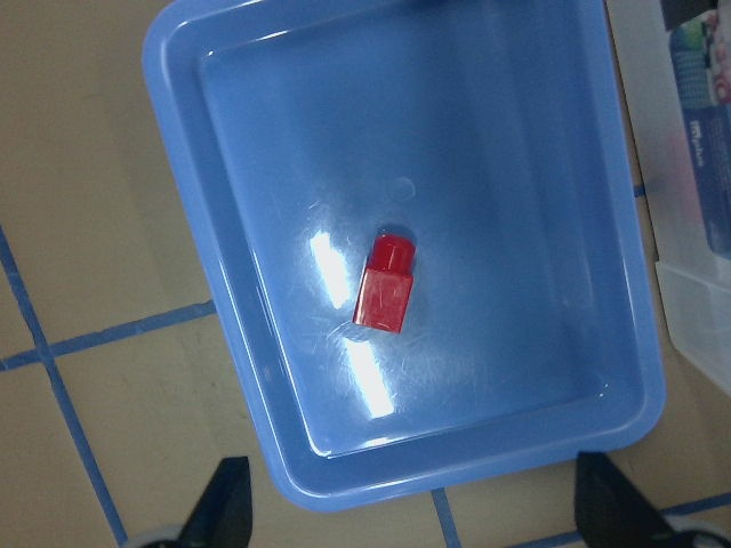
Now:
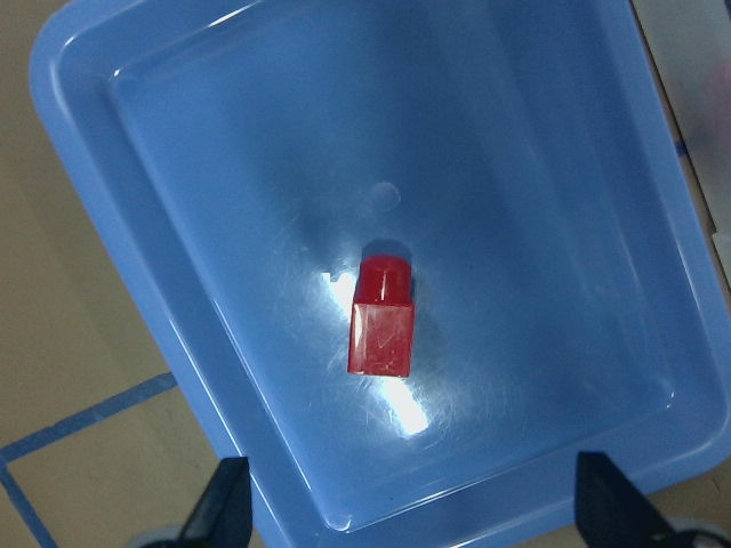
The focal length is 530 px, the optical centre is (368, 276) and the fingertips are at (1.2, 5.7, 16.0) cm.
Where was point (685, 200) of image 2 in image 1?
[635, 231]
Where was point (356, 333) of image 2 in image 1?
[364, 292]
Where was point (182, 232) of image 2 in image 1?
[236, 190]
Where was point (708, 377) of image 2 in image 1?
[634, 376]
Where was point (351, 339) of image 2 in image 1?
[359, 296]
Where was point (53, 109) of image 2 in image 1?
[157, 76]
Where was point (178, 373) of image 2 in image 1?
[219, 303]
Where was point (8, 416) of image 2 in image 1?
[64, 318]
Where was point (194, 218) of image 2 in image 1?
[248, 181]
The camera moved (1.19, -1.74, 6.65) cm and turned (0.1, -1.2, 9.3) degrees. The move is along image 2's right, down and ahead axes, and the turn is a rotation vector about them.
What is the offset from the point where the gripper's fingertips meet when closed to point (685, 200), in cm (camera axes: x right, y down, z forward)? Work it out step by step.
In image 1: (635, 231)
Lens distortion: small
Corrected for the turn = (635, 231) rotated by (-0.1, 1.2, -9.3) degrees = (638, 188)
Disparity in x = 638 - 685 = -47 px
Pixels from centre = 638 - 368 = 270 px
Depth = (focal length · move right - pixels from centre · move ahead) / disparity = (530 · 1.19 - 270 · 6.65) / (-47) = (630.7 - 1795.5) / (-47) = -1164.8 / (-47) = 24.8 cm
Right of the camera = (x - centre x) · depth / focal length = (685 - 368) · 24.8 / 530 = 14.8 cm
Down from the camera = (y - centre y) · depth / focal length = (200 - 276) · 24.8 / 530 = -3.6 cm
Offset = (right, down, depth) - fingertips = (14.8, -3.6, 24.8) - (1.2, 5.7, 16.0) = (13.6, -9.3, 8.8) cm
Would the fingertips close on that exact spot? no
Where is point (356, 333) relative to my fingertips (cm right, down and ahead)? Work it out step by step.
In image 1: (364, 292)
Lens distortion: small
Corrected for the turn = (364, 292) rotated by (-0.1, 1.2, -9.3) degrees = (378, 292)
Disparity in y = 292 - 333 = -41 px
Pixels from centre = 292 - 276 = 16 px
Depth = (focal length · move down - pixels from centre · move ahead) / disparity = (530 · (-1.74) - 16 · 6.65) / (-41) = (-922.2 - 106.4) / (-41) = -1028.6 / (-41) = 25.1 cm
Right of the camera = (x - centre x) · depth / focal length = (356 - 368) · 25.1 / 530 = -0.6 cm
Down from the camera = (y - centre y) · depth / focal length = (333 - 276) · 25.1 / 530 = 2.7 cm
Offset = (right, down, depth) - fingertips = (-0.6, 2.7, 25.1) - (1.2, 5.7, 16.0) = (-1.8, -3.0, 9.1) cm
Would the fingertips close on that exact spot? no
